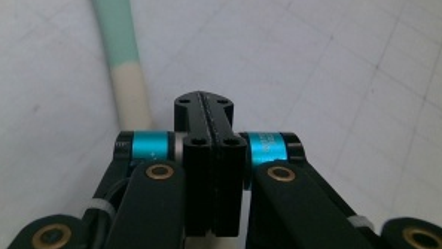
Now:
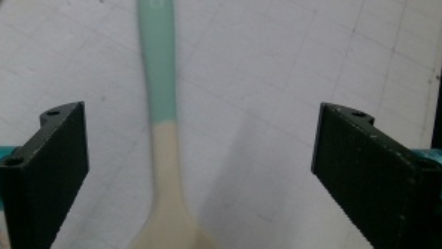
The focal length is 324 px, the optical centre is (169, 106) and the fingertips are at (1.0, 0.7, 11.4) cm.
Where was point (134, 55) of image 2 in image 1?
[92, 58]
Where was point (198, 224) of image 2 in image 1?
out of view
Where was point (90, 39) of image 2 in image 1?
[37, 29]
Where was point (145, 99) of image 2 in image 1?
[91, 116]
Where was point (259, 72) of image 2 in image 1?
[252, 102]
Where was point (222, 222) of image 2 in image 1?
out of view
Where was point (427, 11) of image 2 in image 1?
out of view
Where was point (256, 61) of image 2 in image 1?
[250, 88]
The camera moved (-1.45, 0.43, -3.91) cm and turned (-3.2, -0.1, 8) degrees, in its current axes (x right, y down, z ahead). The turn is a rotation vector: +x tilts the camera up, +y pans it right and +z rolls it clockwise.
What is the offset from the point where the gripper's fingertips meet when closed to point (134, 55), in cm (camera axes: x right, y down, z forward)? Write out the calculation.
Same point in image 1: (92, 58)
Lens distortion: small
Without the rotation = (92, 58) rotated by (3.2, 0.1, -8) degrees = (85, 51)
Shift in x = 85 - 134 = -49 px
Pixels from centre = 85 - 169 = -84 px
Depth = (focal length * move right - pixels from centre * move ahead) / shift = (324 * (-1.45) - (-84) * (-3.91)) / (-49) = (-469.8 - 328.44) / (-49) = -798.24 / (-49) = 16.3 cm
Right of the camera = (x - centre x) * depth / focal length = (134 - 169) * 16.3 / 324 = -1.8 cm
Down from the camera = (y - centre y) * depth / focal length = (55 - 106) * 16.3 / 324 = -2.6 cm
Offset = (right, down, depth) - fingertips = (-1.8, -2.6, 16.3) - (1.0, 0.7, 11.4) = (-2.8, -3.3, 4.9) cm
Would the fingertips close on that exact spot? no
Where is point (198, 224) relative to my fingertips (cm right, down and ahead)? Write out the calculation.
Same point in image 1: out of view, so can't triangulate
Depth by eye ~ 13.0 cm
Right of the camera = (x - centre x) * depth / focal length = (198 - 169) * 13.0 / 324 = 1.2 cm
Down from the camera = (y - centre y) * depth / focal length = (224 - 106) * 13.0 / 324 = 4.7 cm
Offset = (right, down, depth) - fingertips = (1.2, 4.7, 13.0) - (1.0, 0.7, 11.4) = (0.2, 4.0, 1.6) cm
Would the fingertips close on that exact spot? no
